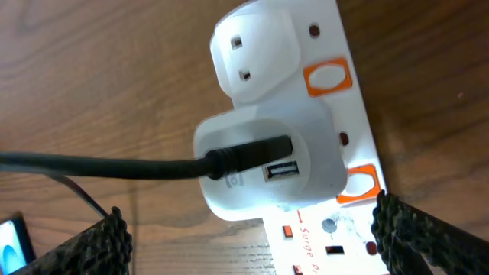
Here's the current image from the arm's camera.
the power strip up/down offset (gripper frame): 6 centimetres up
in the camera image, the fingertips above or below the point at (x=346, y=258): above
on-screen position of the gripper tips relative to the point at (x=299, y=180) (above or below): below
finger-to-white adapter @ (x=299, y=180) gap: 3 centimetres
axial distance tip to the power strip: 5 centimetres
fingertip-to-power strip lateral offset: 3 centimetres right
